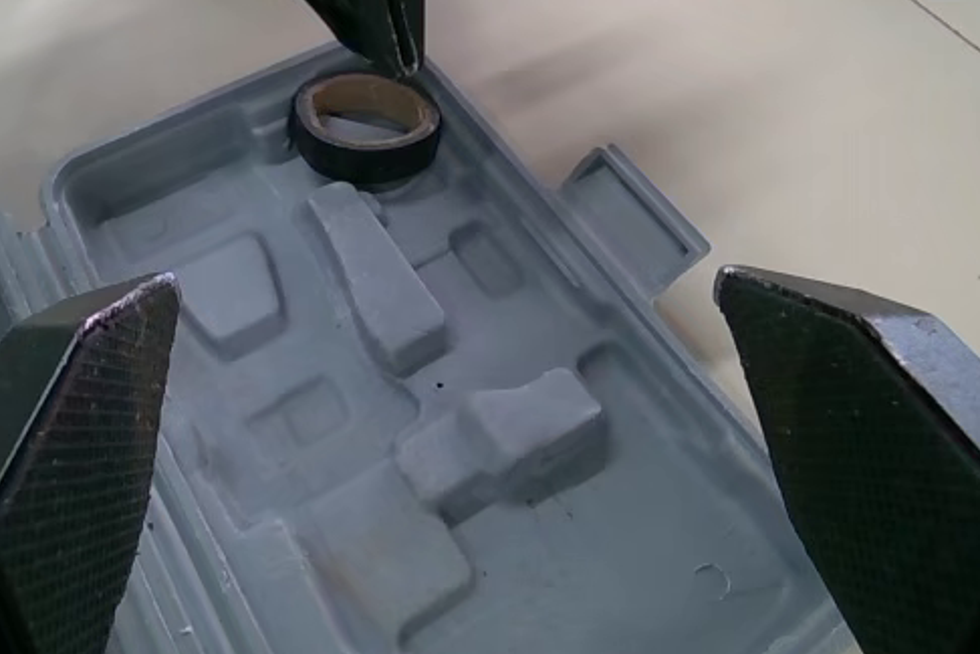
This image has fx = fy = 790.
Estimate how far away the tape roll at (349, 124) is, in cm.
23.5
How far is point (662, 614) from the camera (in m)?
0.170
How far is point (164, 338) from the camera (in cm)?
9.8
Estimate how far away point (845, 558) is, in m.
0.075
